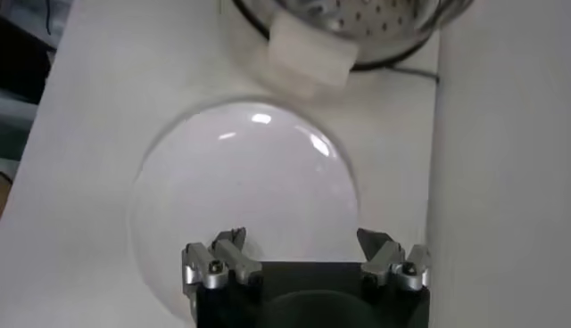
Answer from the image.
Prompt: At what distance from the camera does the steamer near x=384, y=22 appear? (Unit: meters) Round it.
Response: 0.35 m

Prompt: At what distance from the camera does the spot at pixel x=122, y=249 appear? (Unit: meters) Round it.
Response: 0.39 m

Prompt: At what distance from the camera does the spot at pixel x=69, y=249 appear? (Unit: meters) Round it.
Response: 0.37 m

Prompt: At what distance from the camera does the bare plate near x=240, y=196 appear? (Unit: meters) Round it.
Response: 0.43 m

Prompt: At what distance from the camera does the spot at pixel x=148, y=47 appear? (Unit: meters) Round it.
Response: 0.43 m

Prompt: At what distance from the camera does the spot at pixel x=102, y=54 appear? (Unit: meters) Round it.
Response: 0.42 m

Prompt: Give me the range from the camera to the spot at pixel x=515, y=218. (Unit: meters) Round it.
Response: 0.37 m

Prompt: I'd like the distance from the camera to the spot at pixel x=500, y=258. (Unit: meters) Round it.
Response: 0.39 m

